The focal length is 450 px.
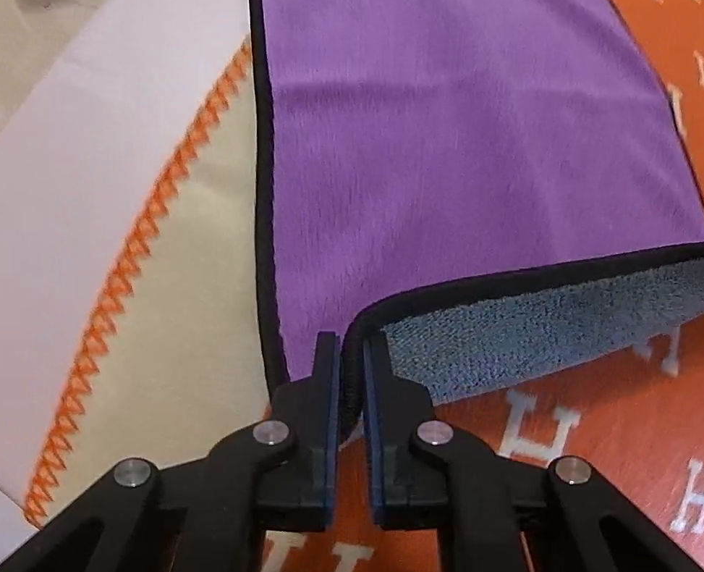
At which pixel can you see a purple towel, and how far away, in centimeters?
(454, 91), 20.7 centimeters

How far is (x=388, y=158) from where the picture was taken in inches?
7.62

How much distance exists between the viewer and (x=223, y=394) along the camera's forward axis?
6.63 inches

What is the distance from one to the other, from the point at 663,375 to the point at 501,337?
0.157 meters

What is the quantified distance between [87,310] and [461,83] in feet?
0.686

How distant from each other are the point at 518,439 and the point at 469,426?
0.086 feet

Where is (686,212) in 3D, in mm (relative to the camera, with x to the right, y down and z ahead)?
(218, -40, 226)

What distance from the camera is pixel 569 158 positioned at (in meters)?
0.214

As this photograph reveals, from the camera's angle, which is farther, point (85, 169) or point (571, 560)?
point (85, 169)

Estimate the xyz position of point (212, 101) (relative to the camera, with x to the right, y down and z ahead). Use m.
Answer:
(-0.066, -0.086, 0.191)

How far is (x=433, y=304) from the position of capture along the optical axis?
0.115 m

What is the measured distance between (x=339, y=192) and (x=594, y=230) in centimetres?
13.5

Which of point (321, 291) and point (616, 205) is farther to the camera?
point (616, 205)

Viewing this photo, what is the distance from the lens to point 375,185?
0.622 feet

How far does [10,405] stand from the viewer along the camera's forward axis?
149 mm

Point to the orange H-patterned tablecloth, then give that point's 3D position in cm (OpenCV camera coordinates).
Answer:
(620, 439), at (14.0, 8.4, 19.4)

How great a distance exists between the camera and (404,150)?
7.70 inches

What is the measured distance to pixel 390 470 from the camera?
7.1 cm

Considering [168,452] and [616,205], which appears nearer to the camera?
[168,452]
